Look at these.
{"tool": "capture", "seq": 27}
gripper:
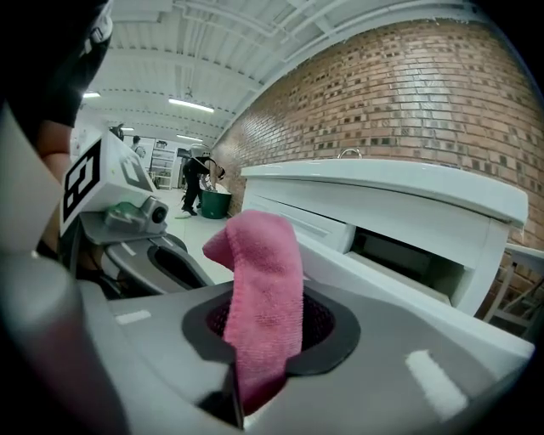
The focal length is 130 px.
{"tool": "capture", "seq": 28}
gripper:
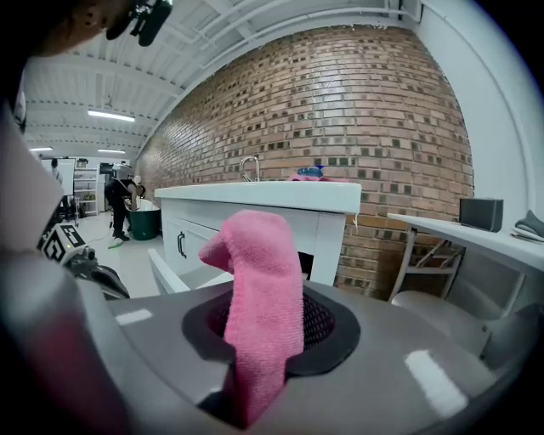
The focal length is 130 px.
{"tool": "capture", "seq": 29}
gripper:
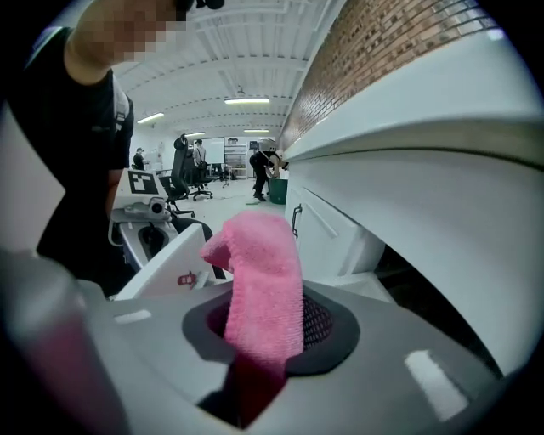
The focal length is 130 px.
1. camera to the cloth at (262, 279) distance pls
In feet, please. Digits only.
0.2
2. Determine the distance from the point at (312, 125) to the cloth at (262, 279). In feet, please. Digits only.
6.8
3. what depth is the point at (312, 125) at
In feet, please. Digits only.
5.1
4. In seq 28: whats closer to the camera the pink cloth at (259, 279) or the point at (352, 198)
pink cloth at (259, 279)
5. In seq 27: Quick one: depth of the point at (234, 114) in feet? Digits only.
10.8
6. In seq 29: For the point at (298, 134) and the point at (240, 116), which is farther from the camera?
point at (240, 116)
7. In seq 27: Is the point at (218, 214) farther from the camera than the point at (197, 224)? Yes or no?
Yes.
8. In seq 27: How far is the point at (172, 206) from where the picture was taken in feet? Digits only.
8.1
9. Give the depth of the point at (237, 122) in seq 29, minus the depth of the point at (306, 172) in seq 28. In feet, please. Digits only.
12.6
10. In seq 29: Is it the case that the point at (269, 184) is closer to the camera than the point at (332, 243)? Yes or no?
No.
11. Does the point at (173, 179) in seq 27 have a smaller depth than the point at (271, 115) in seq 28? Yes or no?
No.
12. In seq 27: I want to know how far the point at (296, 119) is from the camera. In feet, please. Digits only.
3.7
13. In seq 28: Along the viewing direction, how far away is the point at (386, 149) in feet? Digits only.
1.6
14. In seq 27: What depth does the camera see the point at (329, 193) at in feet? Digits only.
1.1
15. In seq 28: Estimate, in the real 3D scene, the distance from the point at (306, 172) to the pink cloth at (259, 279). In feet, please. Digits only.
1.2
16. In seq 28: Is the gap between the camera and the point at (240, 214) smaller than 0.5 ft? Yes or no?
Yes.
